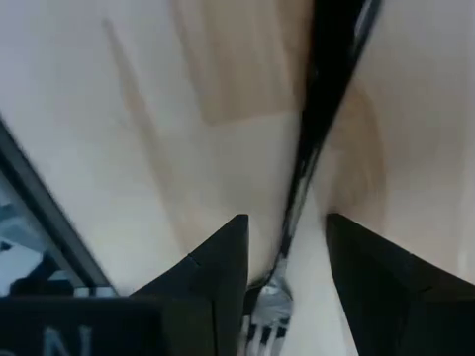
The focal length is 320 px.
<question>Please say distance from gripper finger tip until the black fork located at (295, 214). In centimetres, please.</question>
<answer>About 0.6 centimetres</answer>
